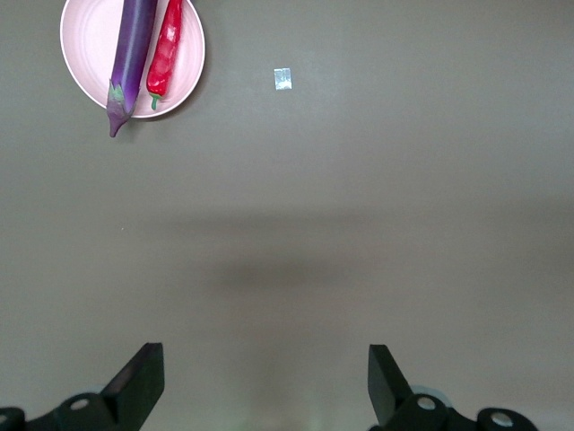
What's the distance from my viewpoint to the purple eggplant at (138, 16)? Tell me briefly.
About 17.7 inches.

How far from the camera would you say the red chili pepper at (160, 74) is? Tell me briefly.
Around 19.2 inches.

